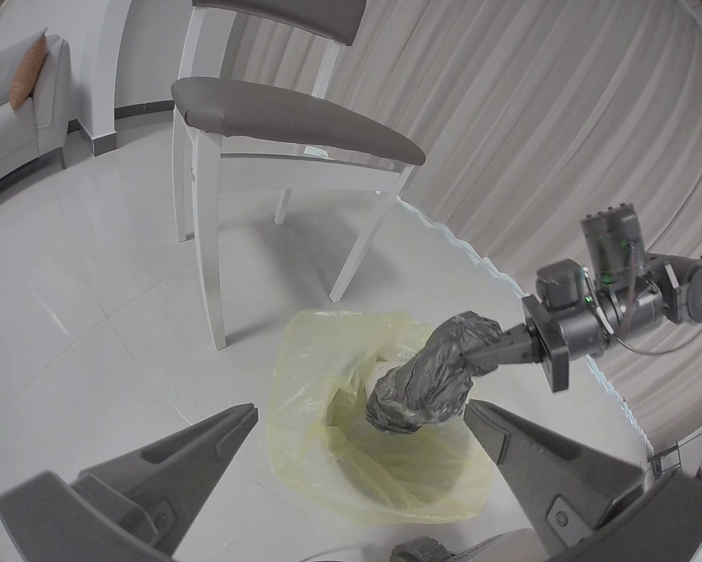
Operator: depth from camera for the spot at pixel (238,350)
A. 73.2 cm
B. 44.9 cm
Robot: B
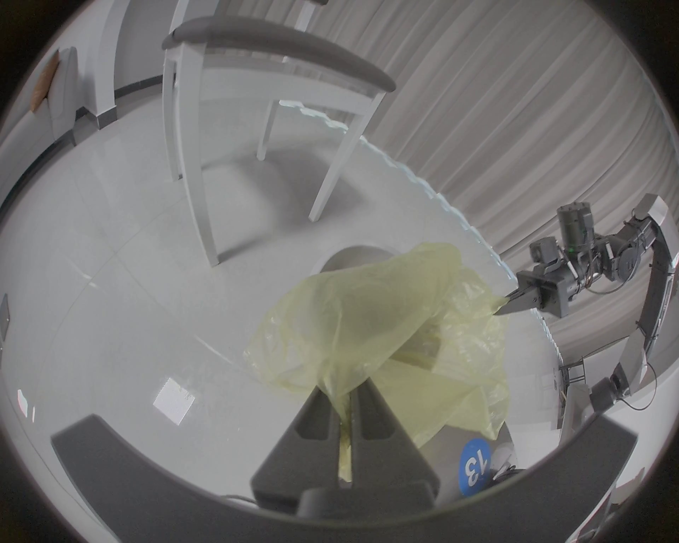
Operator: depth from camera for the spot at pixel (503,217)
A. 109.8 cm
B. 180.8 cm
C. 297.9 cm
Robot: A
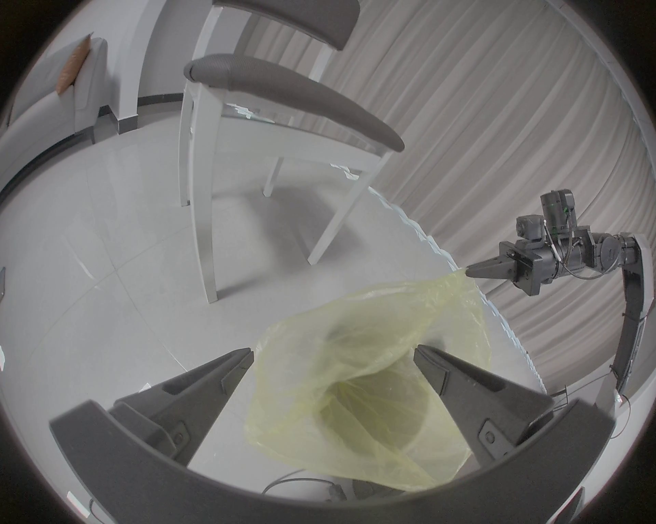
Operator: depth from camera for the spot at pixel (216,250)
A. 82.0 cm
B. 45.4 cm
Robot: B
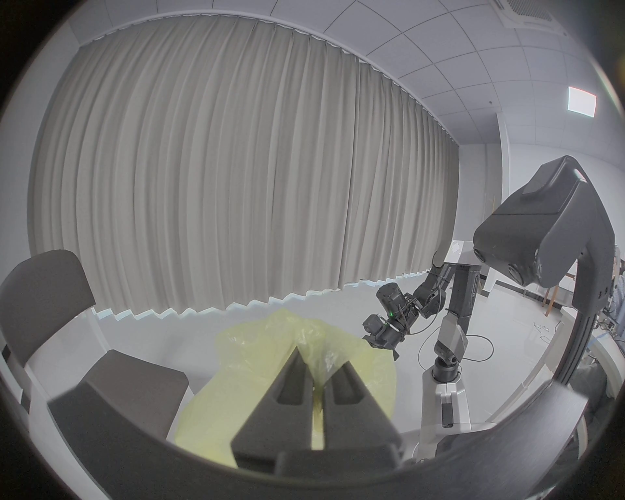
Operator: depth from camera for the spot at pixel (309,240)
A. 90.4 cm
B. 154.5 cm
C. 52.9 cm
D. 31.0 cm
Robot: B
